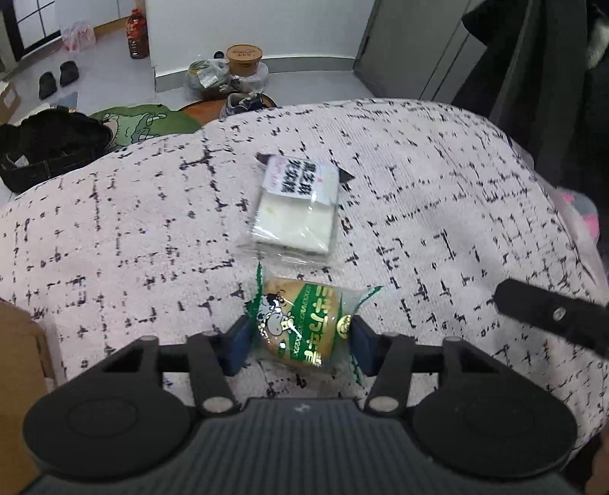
Which has the larger depth value, the green-wrapped bun near [300, 324] or the brown lidded tub near [243, 59]? Return JSON.

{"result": "brown lidded tub"}

Estimate depth: the white bedspread near [438, 182]. [cm] Return JSON.

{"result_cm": 20.7}

i need the depth for pixel [217, 348]
[cm] Return JSON.

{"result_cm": 9.8}

Assess if pixel [298, 219] is at a larger distance from the camera than pixel [212, 111]. Return JSON.

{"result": false}

I'd like to know which is nearer the camera: pixel [533, 196] or pixel [367, 294]. Return JSON.

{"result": "pixel [367, 294]"}

What's the distance from my viewpoint to pixel [91, 295]? [cm] Return JSON.

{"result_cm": 15.8}

Compute the norm of the vector from the green-wrapped bun near [300, 324] to the brown lidded tub near [243, 59]. [cm] Return JSON.

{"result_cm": 102.7}

How far is pixel [217, 305] from me, looking through this camera? [cm] Return JSON.

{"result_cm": 16.9}

